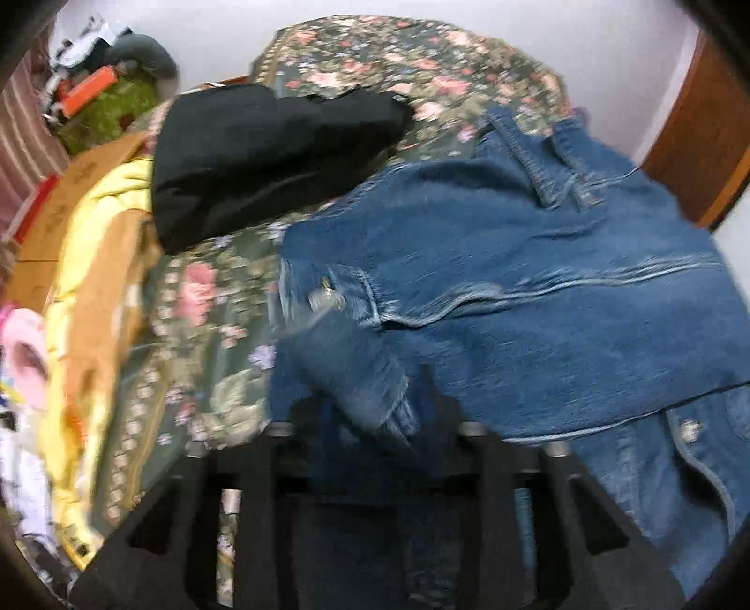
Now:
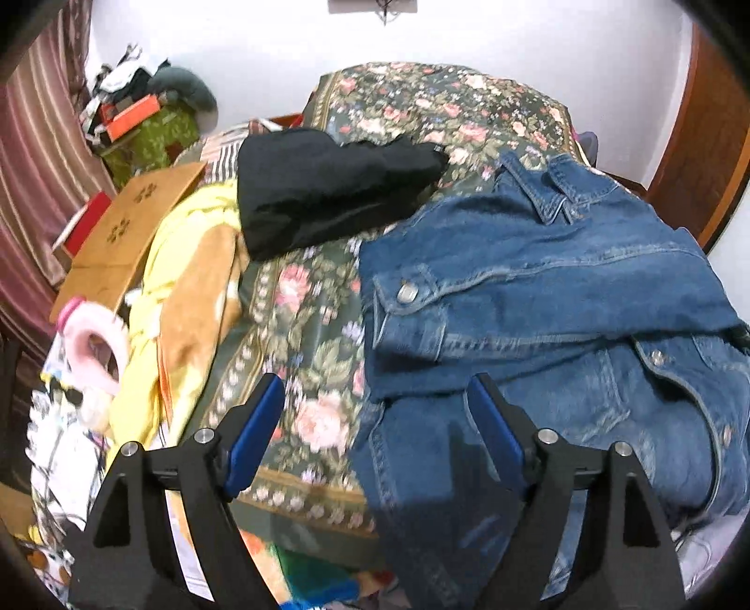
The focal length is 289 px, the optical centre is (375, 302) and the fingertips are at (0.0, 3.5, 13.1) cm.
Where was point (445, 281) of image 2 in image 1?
[394, 303]
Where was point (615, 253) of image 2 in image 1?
[650, 266]
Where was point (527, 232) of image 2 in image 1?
[521, 221]
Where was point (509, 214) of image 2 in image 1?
[496, 191]
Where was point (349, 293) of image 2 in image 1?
[265, 300]
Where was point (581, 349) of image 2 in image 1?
[601, 432]
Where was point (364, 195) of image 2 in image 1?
[291, 161]
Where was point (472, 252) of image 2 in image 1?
[439, 250]
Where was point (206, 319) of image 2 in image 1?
[104, 336]
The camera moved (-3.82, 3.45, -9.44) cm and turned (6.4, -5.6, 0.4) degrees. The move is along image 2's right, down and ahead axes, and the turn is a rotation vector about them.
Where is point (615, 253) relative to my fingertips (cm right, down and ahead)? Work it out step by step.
Same point in image 1: (650, 266)
Lens distortion: too large to triangulate
Depth ≈ 21.2 cm
Right of the camera ≈ 24.2 cm
Down from the camera ≈ -5.0 cm
From the fingertips = (right, down, depth) - fingertips = (24.2, -5.0, 21.2) - (0.0, 3.5, 13.1) = (24.2, -8.5, 8.1) cm
If I closed now, would that point be between the fingertips? no
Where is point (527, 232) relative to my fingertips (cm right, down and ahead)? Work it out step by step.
Same point in image 1: (521, 221)
Lens distortion: too large to triangulate
Depth ≈ 26.8 cm
Right of the camera ≈ 16.0 cm
Down from the camera ≈ -7.4 cm
From the fingertips = (right, down, depth) - fingertips = (16.0, -7.4, 26.8) - (0.0, 3.5, 13.1) = (16.0, -10.9, 13.7) cm
If I closed now, would that point be between the fingertips? no
